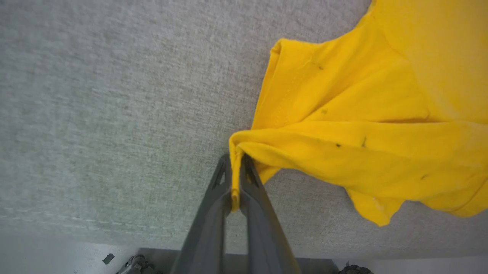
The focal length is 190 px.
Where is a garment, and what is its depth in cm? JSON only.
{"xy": [371, 113], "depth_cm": 10.9}
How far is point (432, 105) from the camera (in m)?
0.12
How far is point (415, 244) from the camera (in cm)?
16.1
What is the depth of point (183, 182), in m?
0.10
